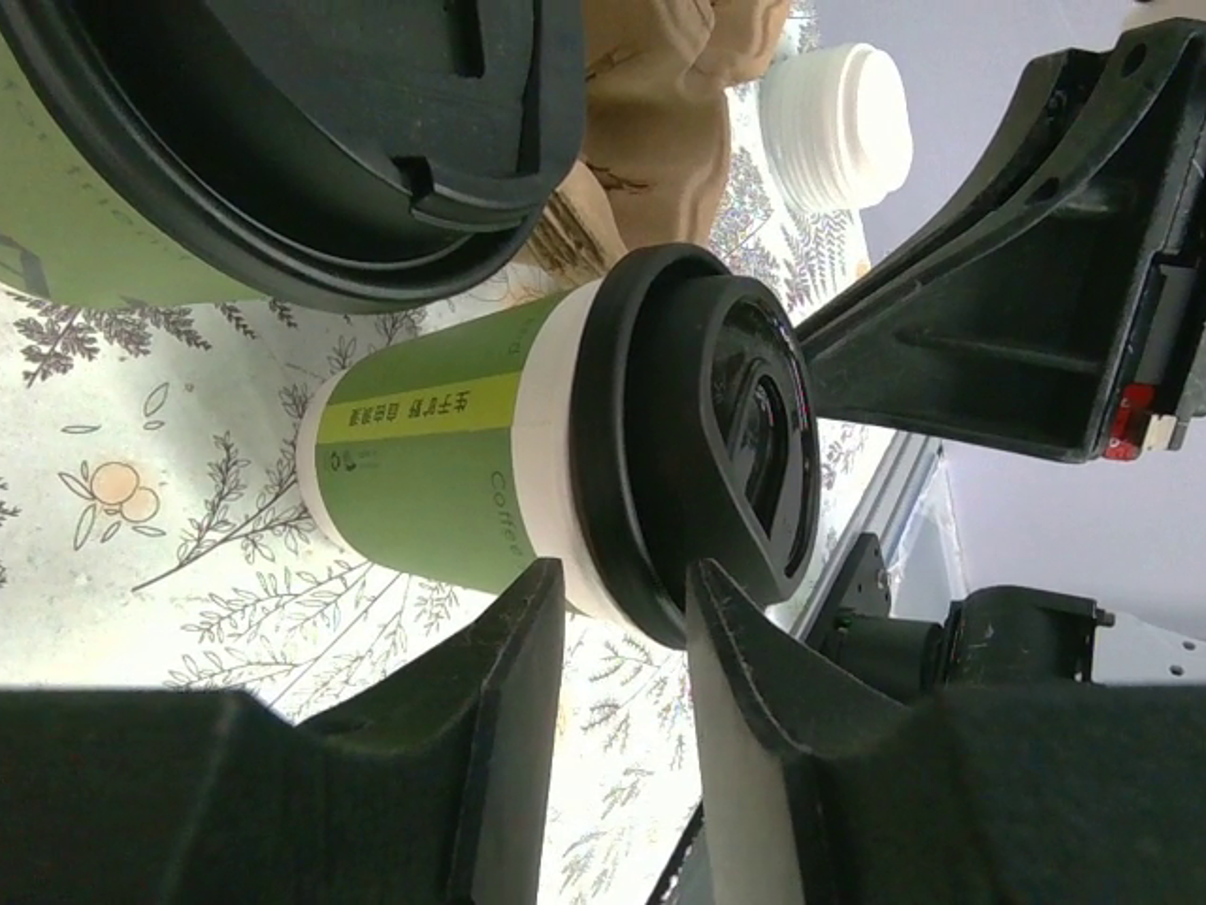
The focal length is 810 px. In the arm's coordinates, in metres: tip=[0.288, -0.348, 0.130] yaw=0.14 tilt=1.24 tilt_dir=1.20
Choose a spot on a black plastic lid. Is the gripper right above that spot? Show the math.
Black plastic lid: pixel (338, 140)
Going straight down, the gripper lands at: (607, 563)
Error right in the image ≈ -0.070 m
Error up in the image ≈ 0.049 m
Image right, in the arm's axes = (cos(yaw), sin(yaw)) = (cos(0.14), sin(0.14)) = (0.990, 0.140)
Image up, in the arm's axes = (-sin(yaw), cos(yaw)) = (-0.140, 0.990)
Move = error right · image right + error up · image up = -0.070 · (0.990, 0.140) + 0.049 · (-0.140, 0.990) = (-0.076, 0.039) m
Goal = tip + move = (0.288, -0.348) + (-0.076, 0.039) = (0.212, -0.309) m
Distance to move = √((-0.076)² + 0.039²) = 0.085 m
Lined up (within 0.02 m)? 0.085 ≥ 0.02, so no
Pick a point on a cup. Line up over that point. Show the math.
Cup: pixel (583, 432)
Going straight down, the gripper lands at: (607, 563)
Error right in the image ≈ -0.003 m
Error up in the image ≈ 0.025 m
Image right, in the arm's axes = (cos(yaw), sin(yaw)) = (cos(0.14), sin(0.14)) = (0.990, 0.140)
Image up, in the arm's axes = (-sin(yaw), cos(yaw)) = (-0.140, 0.990)
Move = error right · image right + error up · image up = -0.003 · (0.990, 0.140) + 0.025 · (-0.140, 0.990) = (-0.006, 0.024) m
Goal = tip + move = (0.288, -0.348) + (-0.006, 0.024) = (0.282, -0.324) m
Distance to move = √((-0.006)² + 0.024²) = 0.025 m
Lined up already (within 0.02 m)? 0.025 ≥ 0.02, so no
